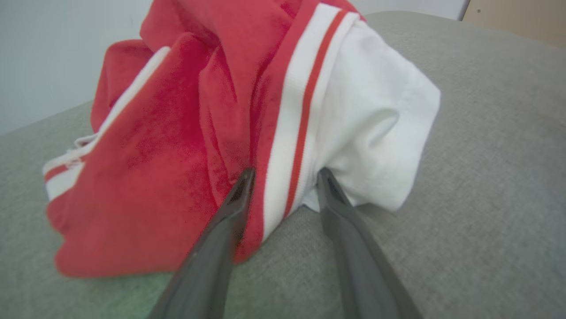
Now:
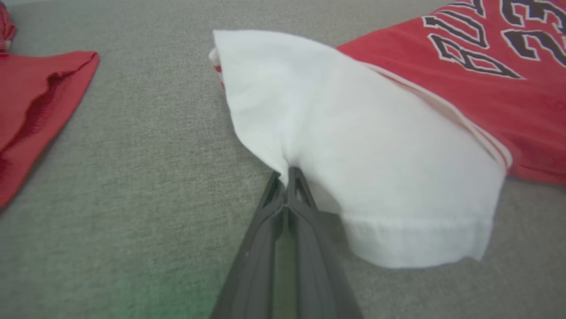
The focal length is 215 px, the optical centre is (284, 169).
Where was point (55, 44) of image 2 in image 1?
out of view
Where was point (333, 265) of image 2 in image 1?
on the gripper
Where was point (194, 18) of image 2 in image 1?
out of view
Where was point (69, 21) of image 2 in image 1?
out of view
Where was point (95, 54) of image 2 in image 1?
out of view
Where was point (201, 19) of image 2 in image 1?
out of view
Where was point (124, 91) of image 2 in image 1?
out of view
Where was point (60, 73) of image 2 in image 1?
out of view
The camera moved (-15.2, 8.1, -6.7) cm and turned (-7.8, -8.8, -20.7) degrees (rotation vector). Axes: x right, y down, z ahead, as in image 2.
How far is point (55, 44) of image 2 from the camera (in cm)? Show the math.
Same point in image 1: out of view, so can't triangulate
Depth ~ 15.2 cm
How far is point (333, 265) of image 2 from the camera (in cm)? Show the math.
Same point in image 1: it moves with the camera, so can't triangulate
Depth ~ 6.3 cm
